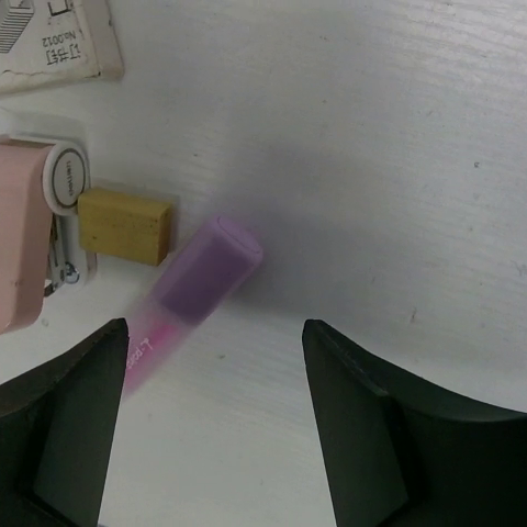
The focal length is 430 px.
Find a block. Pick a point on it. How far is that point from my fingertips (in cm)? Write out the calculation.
Where the fingertips would meet: at (213, 334), depth ~ 14.9 cm
Block: at (124, 225), depth ~ 15.4 cm
Forward = object depth - fingertip depth = 15.4 - 14.9 = 0.5 cm
Right of the fingertips ~ -3.2 cm
Down from the fingertips ~ -3.8 cm
Distance = sqrt(forward**2 + right**2 + down**2) = sqrt(0.5**2 + (-3.2)**2 + (-3.8)**2) = 5.0 cm
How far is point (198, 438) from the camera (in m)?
0.211
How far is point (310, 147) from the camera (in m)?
0.139
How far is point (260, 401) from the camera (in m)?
0.191
